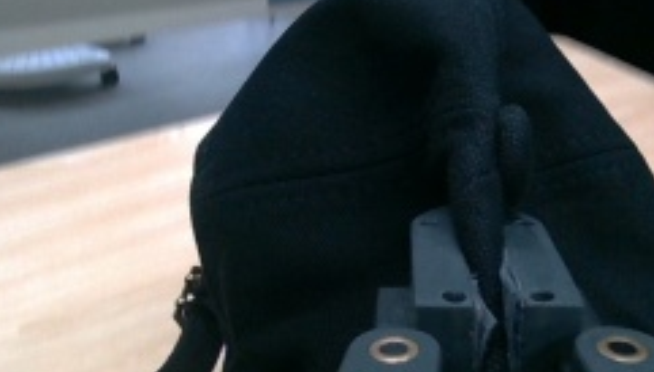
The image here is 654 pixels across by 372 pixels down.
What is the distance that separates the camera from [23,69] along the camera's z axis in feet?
5.890

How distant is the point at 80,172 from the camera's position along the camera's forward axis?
476 mm

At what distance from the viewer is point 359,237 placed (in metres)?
0.132

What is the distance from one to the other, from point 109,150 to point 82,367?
22.4 cm

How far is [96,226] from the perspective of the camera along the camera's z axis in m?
0.421

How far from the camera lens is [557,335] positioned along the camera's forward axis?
0.076m

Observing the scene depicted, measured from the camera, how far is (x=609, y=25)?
1285 millimetres

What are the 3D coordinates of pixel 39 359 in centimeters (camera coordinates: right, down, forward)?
(-15.0, 9.2, 32.7)

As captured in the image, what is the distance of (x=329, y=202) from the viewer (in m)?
0.133

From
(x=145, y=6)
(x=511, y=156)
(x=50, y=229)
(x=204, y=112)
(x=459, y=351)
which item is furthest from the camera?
(x=204, y=112)

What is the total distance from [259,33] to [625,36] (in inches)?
54.78

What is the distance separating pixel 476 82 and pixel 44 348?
0.302 meters

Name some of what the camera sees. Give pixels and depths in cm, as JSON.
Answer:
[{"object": "cap", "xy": [351, 153], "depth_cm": 13.3}]

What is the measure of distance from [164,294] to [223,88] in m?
1.595

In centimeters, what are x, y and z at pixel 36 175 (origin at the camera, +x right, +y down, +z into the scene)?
(-21.3, -0.7, 47.4)

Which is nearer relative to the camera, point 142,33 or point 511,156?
point 511,156

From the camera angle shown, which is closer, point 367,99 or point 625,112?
point 367,99

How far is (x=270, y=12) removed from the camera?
1.576 meters
